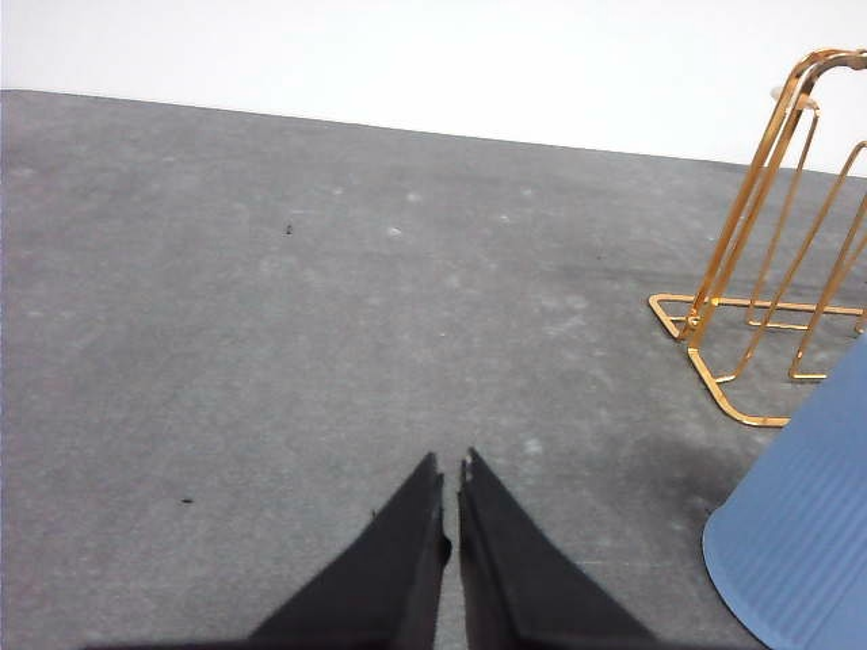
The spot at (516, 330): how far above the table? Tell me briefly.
The spot at (516, 330) is 0.0 centimetres above the table.
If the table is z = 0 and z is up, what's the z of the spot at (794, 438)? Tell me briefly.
The spot at (794, 438) is 6.5 centimetres above the table.
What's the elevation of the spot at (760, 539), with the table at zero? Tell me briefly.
Relative to the table, the height of the spot at (760, 539) is 2.9 centimetres.
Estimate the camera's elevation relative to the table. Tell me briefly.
The lens's height over the table is 20.2 centimetres.
